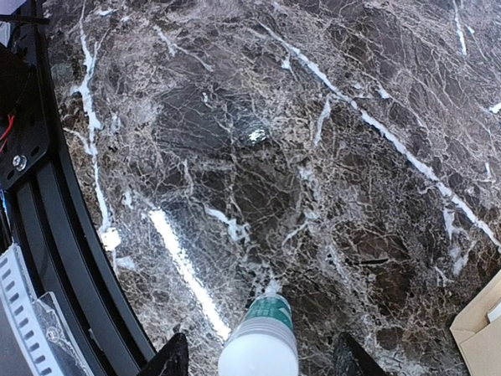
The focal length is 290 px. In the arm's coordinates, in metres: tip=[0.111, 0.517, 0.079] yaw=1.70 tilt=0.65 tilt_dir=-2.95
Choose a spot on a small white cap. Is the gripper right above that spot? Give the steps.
Small white cap: at (257, 364)
Spot straight below the gripper: (261, 347)
Error right in the image ≈ 0.000 m
Error up in the image ≈ 0.002 m
Image right, in the arm's axes = (cos(yaw), sin(yaw)) = (cos(1.70), sin(1.70)) = (-0.129, 0.992)
Image up, in the arm's axes = (-sin(yaw), cos(yaw)) = (-0.992, -0.129)
Move = error right × image right + error up × image up = 0.000 × (-0.129, 0.992) + 0.002 × (-0.992, -0.129) = (-0.002, 0.000) m
Target = tip + move = (0.111, 0.517) + (-0.002, 0.000) = (0.109, 0.517) m
Length of the move = √((-0.002)² + 0.000²) = 0.002 m
Lined up (within 0.02 m)? 0.002 < 0.02, so yes
